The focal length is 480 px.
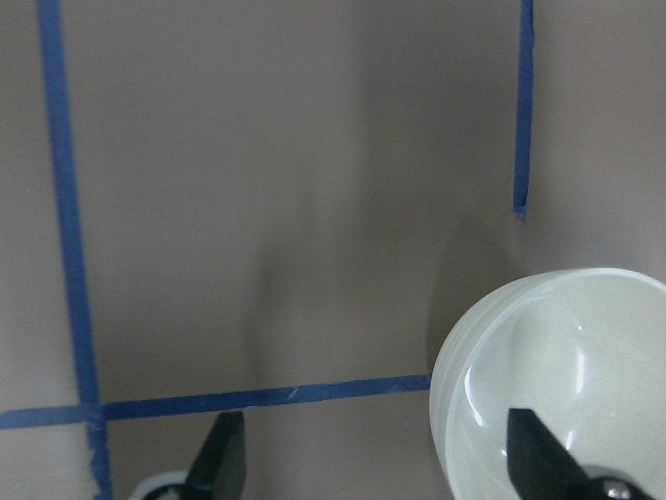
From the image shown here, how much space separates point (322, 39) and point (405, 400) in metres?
0.20

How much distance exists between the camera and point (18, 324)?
235mm

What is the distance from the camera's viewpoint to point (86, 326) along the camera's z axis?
242mm

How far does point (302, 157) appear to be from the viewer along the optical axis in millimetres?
254

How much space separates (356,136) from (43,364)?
0.646 feet

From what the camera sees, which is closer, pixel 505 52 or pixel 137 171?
pixel 137 171

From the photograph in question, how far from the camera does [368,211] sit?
265 millimetres

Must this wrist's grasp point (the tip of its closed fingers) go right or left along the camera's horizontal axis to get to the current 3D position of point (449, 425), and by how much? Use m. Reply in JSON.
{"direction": "right", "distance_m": 0.038}

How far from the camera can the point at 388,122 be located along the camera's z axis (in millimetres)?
261

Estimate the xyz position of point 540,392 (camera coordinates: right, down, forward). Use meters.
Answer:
(0.127, 0.087, 0.299)

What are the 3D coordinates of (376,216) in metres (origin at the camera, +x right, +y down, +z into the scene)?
(0.022, -0.020, 0.266)

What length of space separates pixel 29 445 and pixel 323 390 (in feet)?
0.50

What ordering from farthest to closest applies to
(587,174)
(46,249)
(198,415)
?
(587,174), (198,415), (46,249)

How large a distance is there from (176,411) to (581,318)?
238 millimetres

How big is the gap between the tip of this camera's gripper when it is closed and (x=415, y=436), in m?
0.14

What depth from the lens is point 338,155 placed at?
25.7cm

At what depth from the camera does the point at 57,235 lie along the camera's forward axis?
234mm

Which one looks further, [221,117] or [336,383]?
[336,383]

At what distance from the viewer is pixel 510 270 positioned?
0.29 meters

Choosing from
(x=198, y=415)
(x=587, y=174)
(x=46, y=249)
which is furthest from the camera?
(x=587, y=174)

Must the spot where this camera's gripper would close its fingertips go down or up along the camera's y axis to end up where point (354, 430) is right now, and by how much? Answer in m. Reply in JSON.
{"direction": "down", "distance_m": 0.046}

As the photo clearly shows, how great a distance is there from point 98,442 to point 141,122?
0.542 ft

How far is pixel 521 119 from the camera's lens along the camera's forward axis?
277 mm

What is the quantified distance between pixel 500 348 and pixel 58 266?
246 millimetres

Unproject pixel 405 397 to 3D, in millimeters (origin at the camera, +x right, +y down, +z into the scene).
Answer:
(41, 85, 283)

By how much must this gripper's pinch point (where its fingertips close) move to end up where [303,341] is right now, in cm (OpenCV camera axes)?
(-3.0, -0.8, 10.6)

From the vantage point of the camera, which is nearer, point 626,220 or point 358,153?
point 358,153
